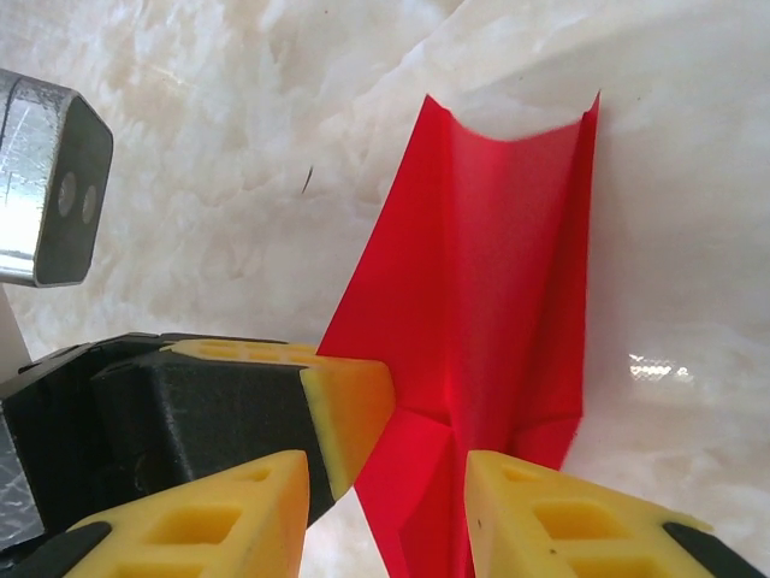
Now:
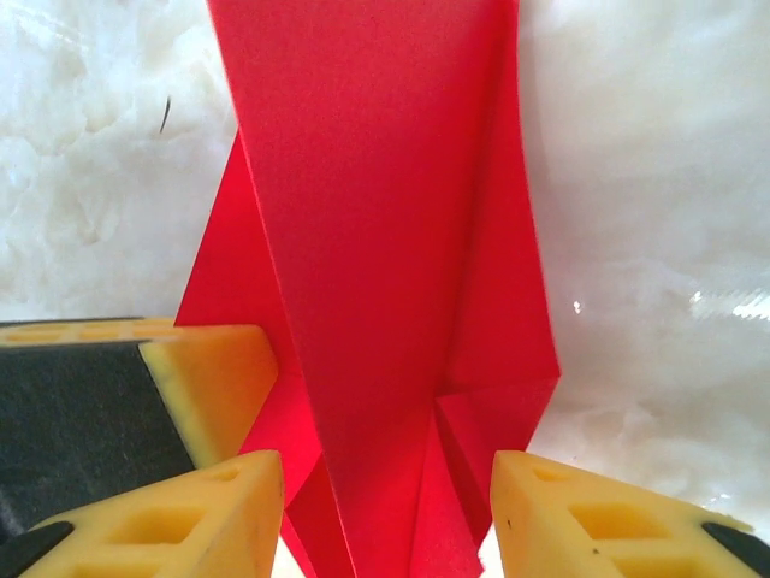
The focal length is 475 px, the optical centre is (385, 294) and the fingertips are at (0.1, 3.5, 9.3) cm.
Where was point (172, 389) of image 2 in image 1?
[319, 409]
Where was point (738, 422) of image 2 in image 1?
out of view
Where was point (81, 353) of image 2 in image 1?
[258, 371]
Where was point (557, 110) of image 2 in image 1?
[634, 196]
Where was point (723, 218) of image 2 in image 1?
out of view
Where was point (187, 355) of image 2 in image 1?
[332, 382]
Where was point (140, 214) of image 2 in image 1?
[278, 258]
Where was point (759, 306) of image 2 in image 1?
out of view
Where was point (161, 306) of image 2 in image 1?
[289, 334]
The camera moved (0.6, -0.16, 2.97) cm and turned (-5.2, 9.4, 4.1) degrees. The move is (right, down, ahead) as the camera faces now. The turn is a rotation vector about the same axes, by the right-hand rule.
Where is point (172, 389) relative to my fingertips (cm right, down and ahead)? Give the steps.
Match in image 1: (319, 409)
Lens distortion: small
With the camera's turn undone = (319, 409) rotated by (5.2, -9.4, -4.1) degrees = (246, 375)
Disparity in x = 246 − 172 = 74 px
Pixels from centre = 246 − 385 = -139 px
Depth = (focal length × move right − pixels from centre × move ahead) / disparity = (475 × 0.6 − (-139) × 2.97) / 74 = (285 − (-412.83)) / 74 = 697.83 / 74 = 9.4 cm
Right of the camera = (x − centre x) × depth / focal length = (172 − 385) × 9.4 / 475 = -4.2 cm
Down from the camera = (y − centre y) × depth / focal length = (389 − 294) × 9.4 / 475 = 1.9 cm
From the fingertips = (right, down, depth) − fingertips = (-4.2, 1.9, 9.4) − (0.1, 3.5, 9.3) = (-4.3, -1.6, 0.1) cm
If I closed now, would that point be between the fingertips? maybe
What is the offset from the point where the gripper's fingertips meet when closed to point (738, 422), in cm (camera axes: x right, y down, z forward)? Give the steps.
Match in image 1: out of view, so can't triangulate
Depth ≈ 10.3 cm
Right of the camera = (x − centre x) × depth / focal length = (738 − 385) × 10.3 / 475 = 7.7 cm
Down from the camera = (y − centre y) × depth / focal length = (422 − 294) × 10.3 / 475 = 2.8 cm
From the fingertips = (right, down, depth) − fingertips = (7.7, 2.8, 10.3) − (0.1, 3.5, 9.3) = (7.6, -0.7, 1.0) cm
If I closed now, would that point be between the fingertips? no
